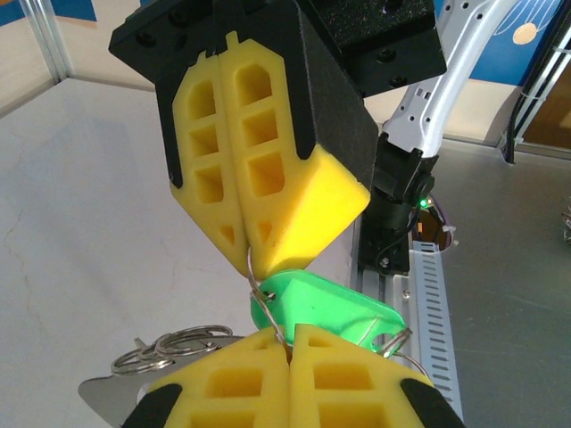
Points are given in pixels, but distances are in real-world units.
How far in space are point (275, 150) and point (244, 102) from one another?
0.69 inches

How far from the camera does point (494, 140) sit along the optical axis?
73.0 cm

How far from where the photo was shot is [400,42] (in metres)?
0.11

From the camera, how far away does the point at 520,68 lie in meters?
0.64

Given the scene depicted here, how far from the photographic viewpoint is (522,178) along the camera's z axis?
25.77 inches

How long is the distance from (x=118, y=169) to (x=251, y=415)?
0.62 m

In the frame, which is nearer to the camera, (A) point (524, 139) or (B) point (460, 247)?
(B) point (460, 247)

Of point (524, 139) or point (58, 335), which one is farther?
point (524, 139)

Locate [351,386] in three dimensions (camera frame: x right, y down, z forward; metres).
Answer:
(0.014, 0.036, 0.073)

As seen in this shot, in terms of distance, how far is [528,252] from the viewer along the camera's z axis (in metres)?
0.52

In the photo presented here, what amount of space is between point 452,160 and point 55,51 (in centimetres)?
91.2

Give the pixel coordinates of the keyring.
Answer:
(268, 311)

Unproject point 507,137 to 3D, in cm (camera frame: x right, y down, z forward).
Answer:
(44.3, -15.2, 69.7)

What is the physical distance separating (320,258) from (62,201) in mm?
404

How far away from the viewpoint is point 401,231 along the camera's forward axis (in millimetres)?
508

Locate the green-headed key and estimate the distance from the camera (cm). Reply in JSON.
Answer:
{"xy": [317, 308], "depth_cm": 9.4}

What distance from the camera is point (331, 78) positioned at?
9.3 cm

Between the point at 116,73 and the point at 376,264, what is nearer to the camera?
the point at 376,264

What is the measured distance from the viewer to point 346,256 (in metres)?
0.49
